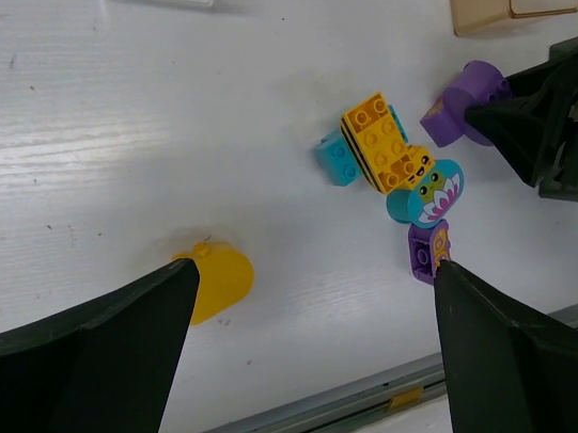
Quick question, how long is the teal-blue lego seen at (336, 158)?
3.8 centimeters.

How wide is the teal-blue lego seen at (336, 158), so I know how far to open the claw?
2.4 centimeters.

Give me the direct distance from the teal-blue lego seen at (336, 158) to the purple lego seen at (427, 243).
11.3 centimeters.

What depth would a depth sensor at the camera report for the teal-blue lego seen at (336, 158)?
29.2 centimeters.

